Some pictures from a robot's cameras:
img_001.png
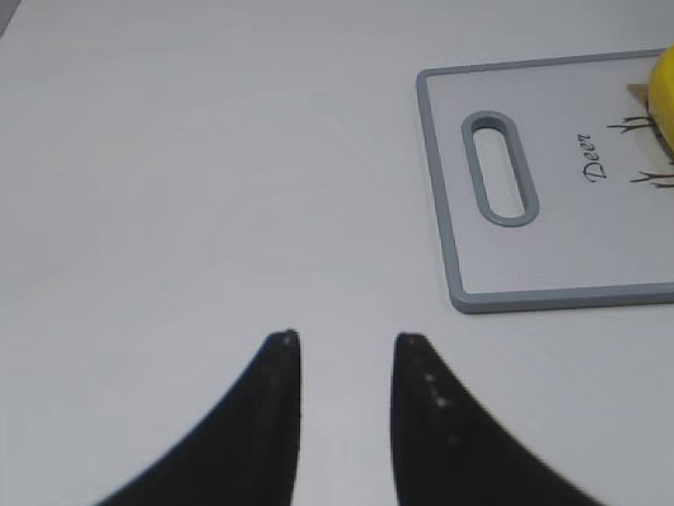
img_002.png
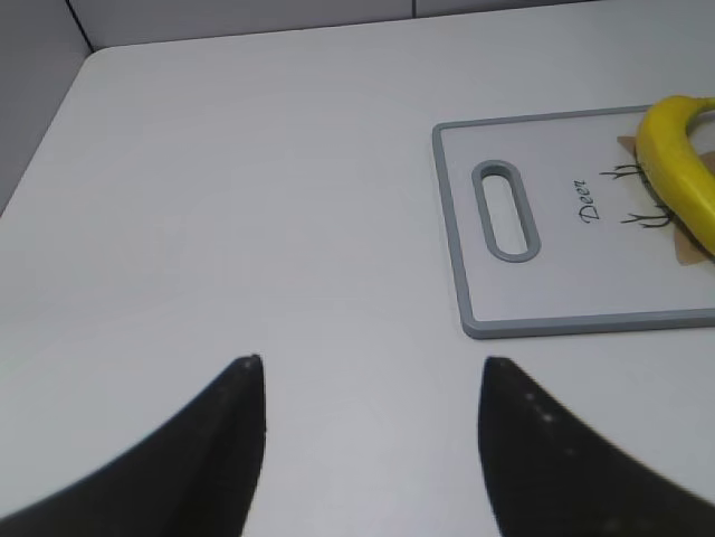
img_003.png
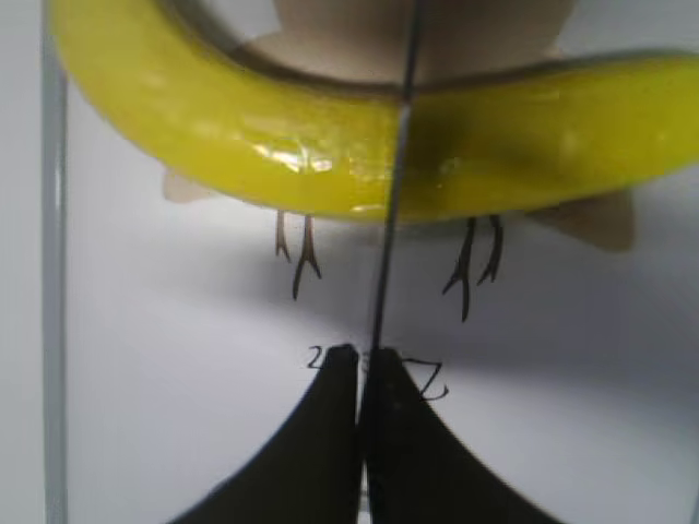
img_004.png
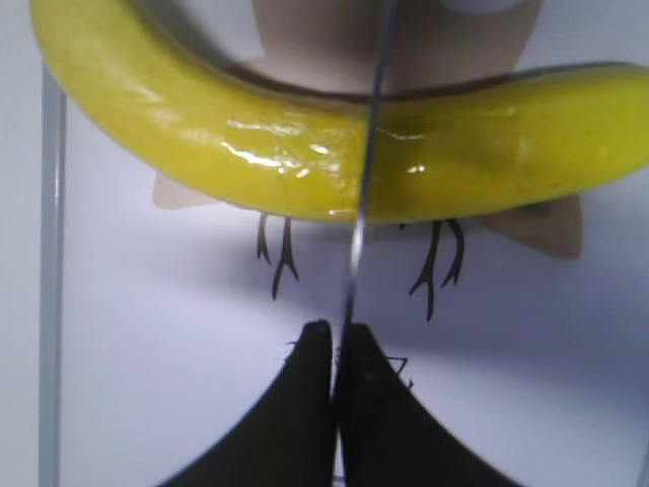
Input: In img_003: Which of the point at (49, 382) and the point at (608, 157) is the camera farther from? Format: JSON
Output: {"value": "point at (49, 382)"}
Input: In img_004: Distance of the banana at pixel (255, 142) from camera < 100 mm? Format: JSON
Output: {"value": false}
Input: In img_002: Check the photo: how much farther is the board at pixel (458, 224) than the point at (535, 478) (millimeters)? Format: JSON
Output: {"value_mm": 349}
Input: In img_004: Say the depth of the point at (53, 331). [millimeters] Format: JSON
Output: {"value_mm": 180}
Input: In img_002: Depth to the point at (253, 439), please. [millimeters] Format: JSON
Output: {"value_mm": 109}
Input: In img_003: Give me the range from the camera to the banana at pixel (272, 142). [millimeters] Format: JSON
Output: {"value_mm": 137}
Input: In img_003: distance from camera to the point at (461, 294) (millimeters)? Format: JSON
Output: {"value_mm": 176}
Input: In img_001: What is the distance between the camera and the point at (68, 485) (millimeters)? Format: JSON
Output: {"value_mm": 338}
